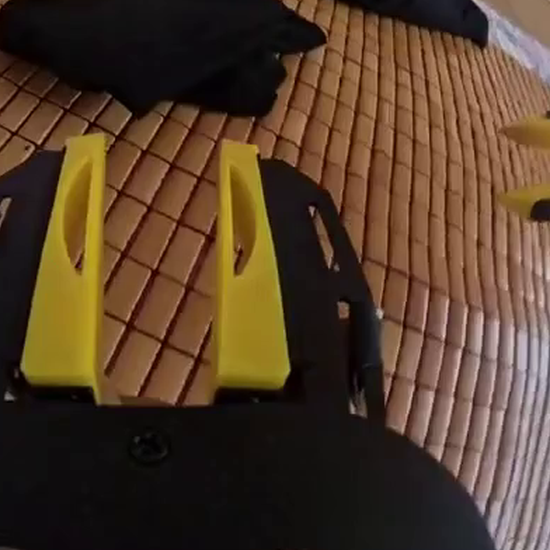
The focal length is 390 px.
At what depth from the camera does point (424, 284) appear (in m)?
0.434

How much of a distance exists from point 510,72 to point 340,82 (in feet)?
1.799

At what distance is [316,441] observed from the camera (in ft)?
0.204

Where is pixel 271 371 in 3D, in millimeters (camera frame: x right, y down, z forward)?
(0, 17, 74)

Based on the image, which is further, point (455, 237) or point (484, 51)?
point (484, 51)

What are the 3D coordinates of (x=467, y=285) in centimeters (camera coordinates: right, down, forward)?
(22.8, 2.5, 46.4)

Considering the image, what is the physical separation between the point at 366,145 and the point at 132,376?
1.186 feet

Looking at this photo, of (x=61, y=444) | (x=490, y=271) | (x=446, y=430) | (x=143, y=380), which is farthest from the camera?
(x=490, y=271)

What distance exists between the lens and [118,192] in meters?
0.318

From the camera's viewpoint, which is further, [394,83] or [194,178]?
[394,83]

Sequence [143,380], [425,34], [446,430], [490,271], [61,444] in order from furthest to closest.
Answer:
1. [425,34]
2. [490,271]
3. [446,430]
4. [143,380]
5. [61,444]

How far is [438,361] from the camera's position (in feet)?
1.348

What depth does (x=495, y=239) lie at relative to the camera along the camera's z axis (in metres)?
0.517

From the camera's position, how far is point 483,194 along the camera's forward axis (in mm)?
535

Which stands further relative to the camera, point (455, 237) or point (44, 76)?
point (455, 237)

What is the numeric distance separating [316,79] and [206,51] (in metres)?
0.162

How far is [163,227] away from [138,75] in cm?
15.3

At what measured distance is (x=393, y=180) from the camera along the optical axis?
18.33 inches

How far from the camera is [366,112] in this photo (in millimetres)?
486

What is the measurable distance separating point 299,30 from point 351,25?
14.7 cm

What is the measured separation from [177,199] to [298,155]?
5.80 inches

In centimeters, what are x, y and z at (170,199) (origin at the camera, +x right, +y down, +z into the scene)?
(-9.1, -6.4, 33.7)

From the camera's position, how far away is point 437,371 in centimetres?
40.6
